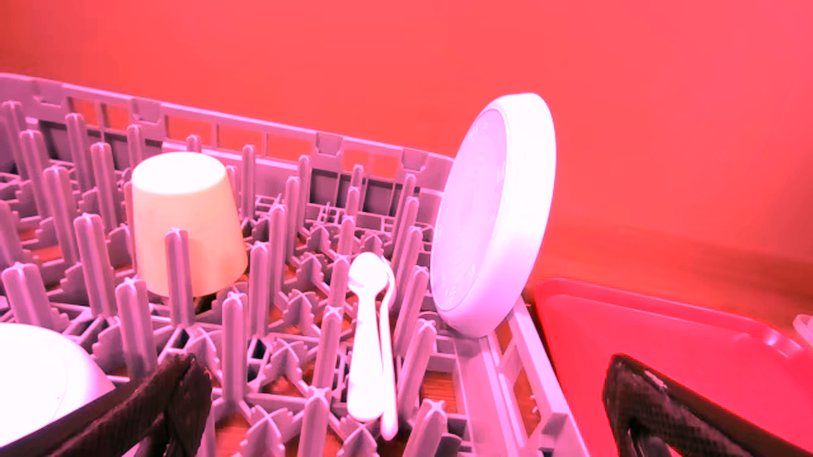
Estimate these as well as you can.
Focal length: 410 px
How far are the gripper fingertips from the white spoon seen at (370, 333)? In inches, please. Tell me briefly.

8.0 inches in a straight line.

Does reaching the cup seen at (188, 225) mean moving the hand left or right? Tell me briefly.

My answer: left.

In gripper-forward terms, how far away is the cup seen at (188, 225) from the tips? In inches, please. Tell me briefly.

Around 6.5 inches to go.

